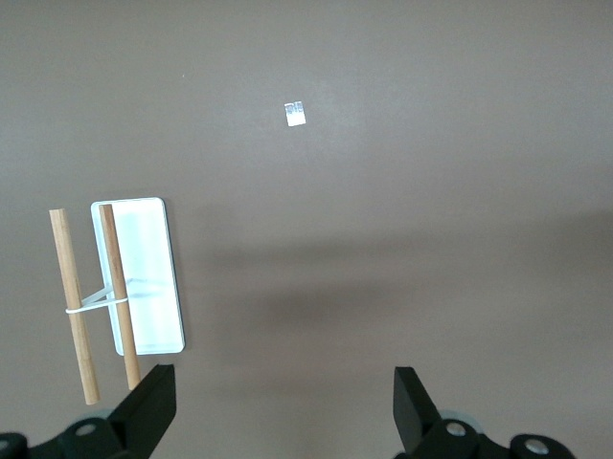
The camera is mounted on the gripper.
<question>How far is the surface at [430, 35] from the surface at [421, 102] in cm? No need to be exact.</question>
<answer>9 centimetres.</answer>
<question>how far away is the surface at [421, 102] from the camera in this shot
Report lengths in cm. No need to be exact.</question>
<answer>51 centimetres.</answer>
<question>Find the depth of the surface at [505, 282]. Report lengths in cm. No need to be exact.</question>
<answer>54 centimetres.</answer>
